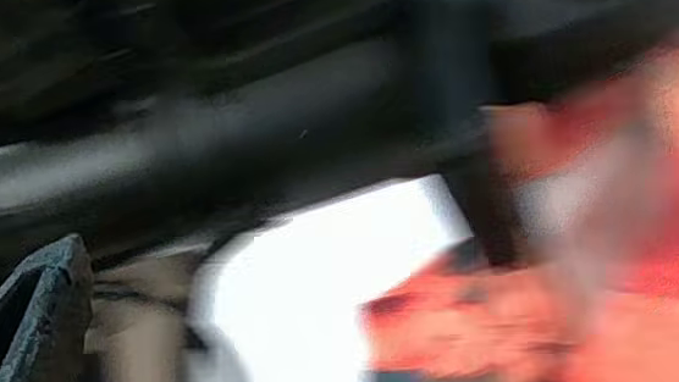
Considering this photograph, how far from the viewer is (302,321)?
0.622 meters

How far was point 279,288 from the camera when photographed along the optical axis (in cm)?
65.7

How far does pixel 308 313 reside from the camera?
624mm

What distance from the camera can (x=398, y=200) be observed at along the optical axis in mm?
643
